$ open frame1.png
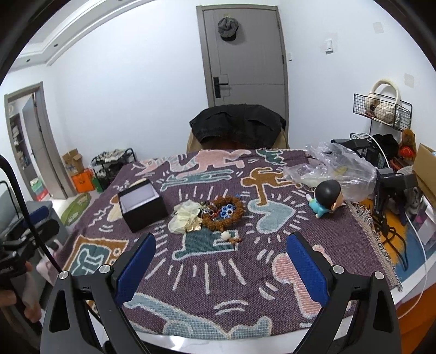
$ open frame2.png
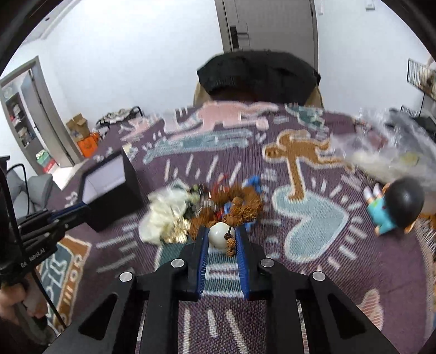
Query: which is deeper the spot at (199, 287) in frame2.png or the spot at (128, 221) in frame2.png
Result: The spot at (128, 221) in frame2.png
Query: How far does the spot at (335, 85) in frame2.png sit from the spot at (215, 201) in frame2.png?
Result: About 1.436m
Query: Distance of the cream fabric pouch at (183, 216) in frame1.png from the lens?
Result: About 0.367m
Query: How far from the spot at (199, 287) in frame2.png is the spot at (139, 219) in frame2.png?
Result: About 0.207m
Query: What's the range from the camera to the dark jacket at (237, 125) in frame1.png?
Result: About 0.821m
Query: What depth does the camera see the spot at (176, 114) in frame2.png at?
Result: About 0.472m
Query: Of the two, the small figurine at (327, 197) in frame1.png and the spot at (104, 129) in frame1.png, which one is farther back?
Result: The spot at (104, 129) in frame1.png
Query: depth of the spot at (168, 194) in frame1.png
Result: About 0.480m
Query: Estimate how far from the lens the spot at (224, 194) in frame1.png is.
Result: About 0.454m
